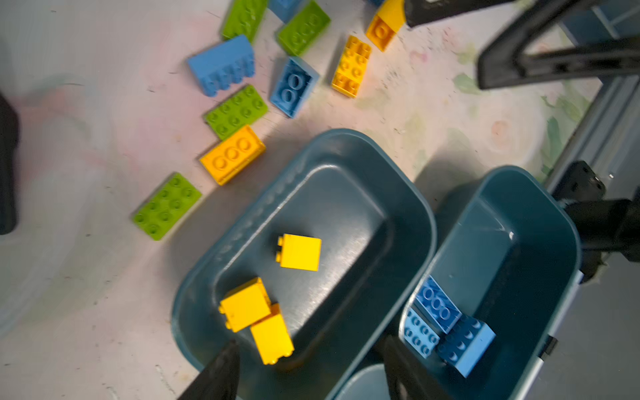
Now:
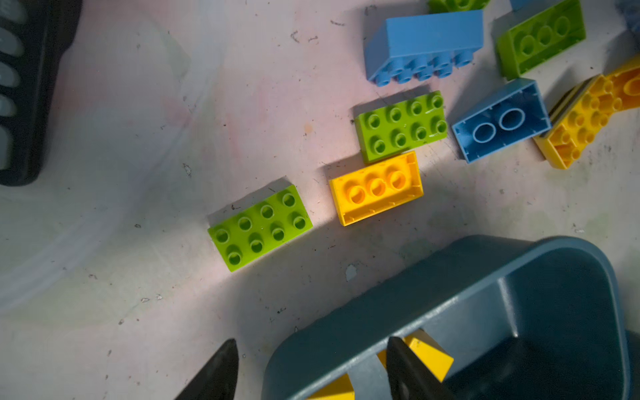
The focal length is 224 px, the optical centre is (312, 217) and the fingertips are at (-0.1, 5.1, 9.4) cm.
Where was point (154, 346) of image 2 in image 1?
[122, 313]
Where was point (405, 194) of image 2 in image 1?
[255, 151]
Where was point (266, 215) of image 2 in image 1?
[165, 196]
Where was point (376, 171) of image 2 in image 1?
[230, 145]
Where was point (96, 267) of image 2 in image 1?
[68, 270]
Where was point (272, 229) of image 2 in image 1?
[172, 203]
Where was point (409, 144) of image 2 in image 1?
[243, 121]
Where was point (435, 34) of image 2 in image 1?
[221, 56]
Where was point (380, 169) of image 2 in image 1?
[232, 143]
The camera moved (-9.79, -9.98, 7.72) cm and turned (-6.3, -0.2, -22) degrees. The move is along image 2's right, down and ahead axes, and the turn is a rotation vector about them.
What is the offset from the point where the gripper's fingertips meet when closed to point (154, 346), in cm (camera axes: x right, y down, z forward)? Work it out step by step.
Same point in image 1: (122, 313)
Lens distortion: small
Corrected for the turn = (122, 313) rotated by (6.3, 0.2, 22) degrees = (110, 211)
Disparity in y = 211 - 346 = -135 px
Pixels from centre = 211 - 217 = -6 px
Depth = (focal length · move down - pixels from centre · move ahead) / disparity = (224 · (-9.98) - (-6) · 7.72) / (-135) = (-2235.52 - (-46.32)) / (-135) = -2189.2 / (-135) = 16.2 cm
Right of the camera ≈ -11.4 cm
Down from the camera ≈ 8.7 cm
From the fingertips = (right, down, depth) - fingertips = (-11.4, 8.7, 16.2) - (-0.1, 5.1, 9.4) = (-11.3, 3.6, 6.8) cm
Would closing now pinch that exact spot? no
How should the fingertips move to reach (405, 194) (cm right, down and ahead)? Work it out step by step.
Same point in image 1: (255, 151)
Lens distortion: small
Corrected for the turn = (255, 151) rotated by (6.3, 0.2, 22) degrees = (288, 106)
Disparity in x = 288 - 405 = -117 px
Pixels from centre = 288 - 312 = -24 px
Depth = (focal length · move right - pixels from centre · move ahead) / disparity = (224 · (-9.79) - (-24) · 7.72) / (-117) = (-2192.96 - (-185.28)) / (-117) = -2007.68 / (-117) = 17.2 cm
Right of the camera ≈ 7.2 cm
Down from the camera ≈ -1.6 cm
From the fingertips = (right, down, depth) - fingertips = (7.2, -1.6, 17.2) - (-0.1, 5.1, 9.4) = (7.3, -6.7, 7.8) cm
Would closing now pinch that exact spot? no
